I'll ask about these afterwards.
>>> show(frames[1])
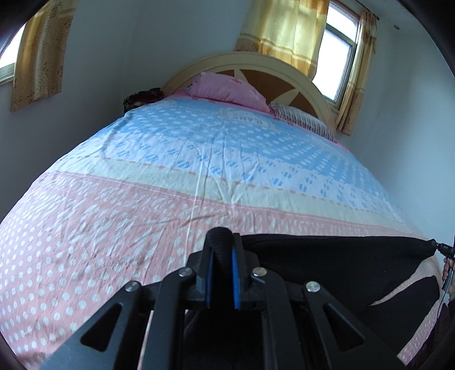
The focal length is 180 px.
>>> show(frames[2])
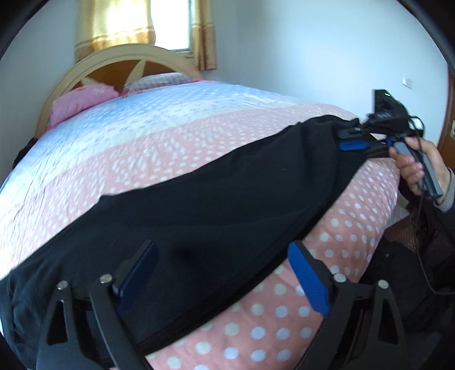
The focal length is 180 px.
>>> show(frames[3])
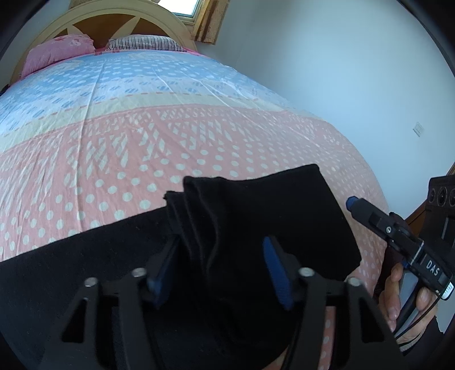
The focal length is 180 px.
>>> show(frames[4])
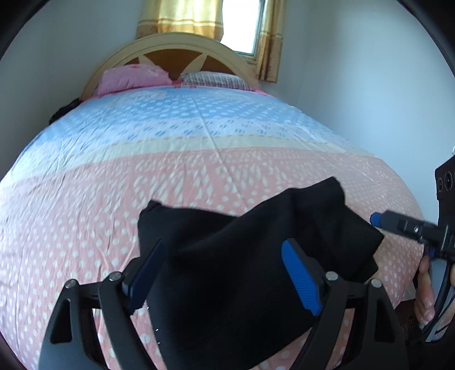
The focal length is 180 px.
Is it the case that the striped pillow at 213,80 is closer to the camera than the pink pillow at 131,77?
no
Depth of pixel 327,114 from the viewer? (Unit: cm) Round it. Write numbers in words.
one hundred fifty-four centimetres
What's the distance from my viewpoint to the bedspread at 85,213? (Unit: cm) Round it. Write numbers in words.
twenty centimetres
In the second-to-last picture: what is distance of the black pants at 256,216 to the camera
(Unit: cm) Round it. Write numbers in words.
twelve centimetres
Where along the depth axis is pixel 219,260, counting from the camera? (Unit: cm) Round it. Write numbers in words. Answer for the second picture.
thirteen centimetres
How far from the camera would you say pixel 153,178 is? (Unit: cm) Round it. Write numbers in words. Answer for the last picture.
twenty-eight centimetres
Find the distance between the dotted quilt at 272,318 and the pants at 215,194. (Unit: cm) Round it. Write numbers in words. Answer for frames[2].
fourteen centimetres
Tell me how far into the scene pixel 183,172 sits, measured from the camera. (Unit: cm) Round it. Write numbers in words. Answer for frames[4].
thirty-one centimetres
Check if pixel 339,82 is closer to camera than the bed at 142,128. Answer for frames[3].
no
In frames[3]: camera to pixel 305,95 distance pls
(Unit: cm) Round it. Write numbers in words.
one hundred twenty-three centimetres
